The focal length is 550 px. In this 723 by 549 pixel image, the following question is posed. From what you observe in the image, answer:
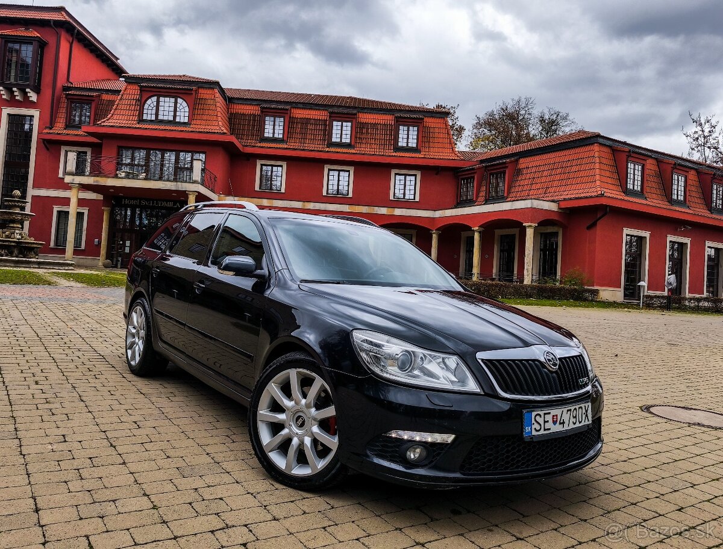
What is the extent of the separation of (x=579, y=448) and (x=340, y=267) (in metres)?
1.91

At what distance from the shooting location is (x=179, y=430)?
400cm

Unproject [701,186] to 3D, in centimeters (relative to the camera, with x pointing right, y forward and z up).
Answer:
(1890, 3086, 491)

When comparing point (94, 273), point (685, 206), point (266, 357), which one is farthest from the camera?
point (685, 206)

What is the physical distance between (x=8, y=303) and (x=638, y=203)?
25.3 meters

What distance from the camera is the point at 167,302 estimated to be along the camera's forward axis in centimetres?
499

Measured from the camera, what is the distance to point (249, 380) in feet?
11.9

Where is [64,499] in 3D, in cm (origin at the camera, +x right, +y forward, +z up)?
(-150, 281, -114)

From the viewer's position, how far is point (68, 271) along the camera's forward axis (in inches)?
894

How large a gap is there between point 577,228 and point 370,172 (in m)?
11.9

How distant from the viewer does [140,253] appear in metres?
6.08

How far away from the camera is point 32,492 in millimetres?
2863

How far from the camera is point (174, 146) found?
96.5 ft

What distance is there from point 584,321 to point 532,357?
12.7 m

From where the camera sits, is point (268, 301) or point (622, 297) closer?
point (268, 301)

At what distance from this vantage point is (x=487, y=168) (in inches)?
1212

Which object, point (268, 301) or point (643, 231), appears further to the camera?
point (643, 231)

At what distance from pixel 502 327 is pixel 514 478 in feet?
2.74

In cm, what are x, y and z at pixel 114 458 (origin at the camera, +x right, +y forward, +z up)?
(-152, 340, -113)

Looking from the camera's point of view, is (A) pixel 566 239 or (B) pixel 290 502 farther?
(A) pixel 566 239

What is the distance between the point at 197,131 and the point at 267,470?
27.9m

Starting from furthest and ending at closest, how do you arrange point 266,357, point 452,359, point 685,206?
point 685,206, point 266,357, point 452,359

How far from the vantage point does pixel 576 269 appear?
25375 mm
